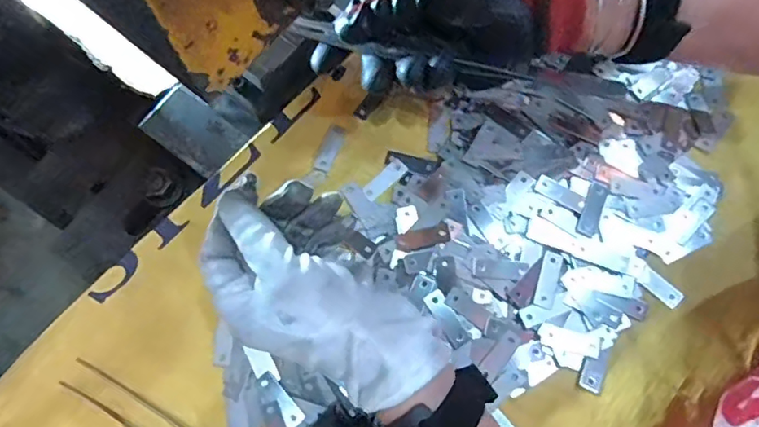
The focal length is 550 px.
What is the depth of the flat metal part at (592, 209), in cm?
35.4
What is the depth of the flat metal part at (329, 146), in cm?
37.8
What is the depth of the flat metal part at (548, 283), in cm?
34.3
